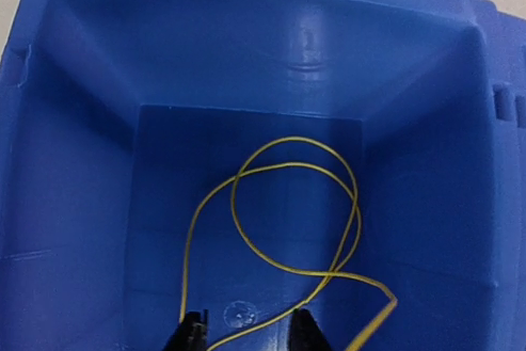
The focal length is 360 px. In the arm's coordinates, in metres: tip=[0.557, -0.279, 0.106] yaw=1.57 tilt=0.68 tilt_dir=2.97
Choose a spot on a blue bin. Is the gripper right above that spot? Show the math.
Blue bin: pixel (149, 69)
Spot straight below the gripper: (225, 282)
Offset right in the picture ≈ -0.036 m
Offset up in the picture ≈ 0.093 m
Picture right, in the arm's axes = (cos(yaw), sin(yaw)) = (cos(1.57), sin(1.57)) = (0.001, 1.000)
Picture up, in the arm's axes = (-sin(yaw), cos(yaw)) = (-1.000, 0.001)
Move = offset right · picture right + offset up · picture up = -0.036 · (0.001, 1.000) + 0.093 · (-1.000, 0.001) = (-0.093, -0.036) m
Target = tip + move = (0.557, -0.279) + (-0.093, -0.036) = (0.464, -0.315) m
Distance to move = √((-0.093)² + (-0.036)²) = 0.100 m
Lined up (within 0.02 m)? 0.100 ≥ 0.02, so no
